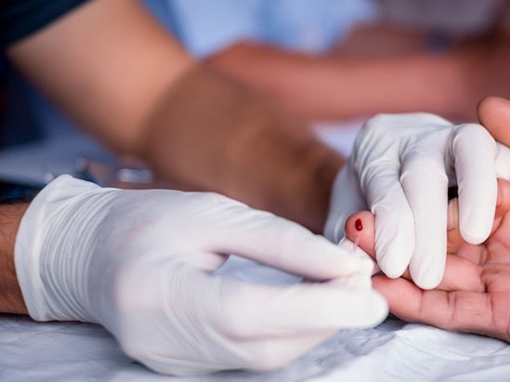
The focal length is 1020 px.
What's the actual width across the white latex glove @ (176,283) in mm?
Around 95 mm across.
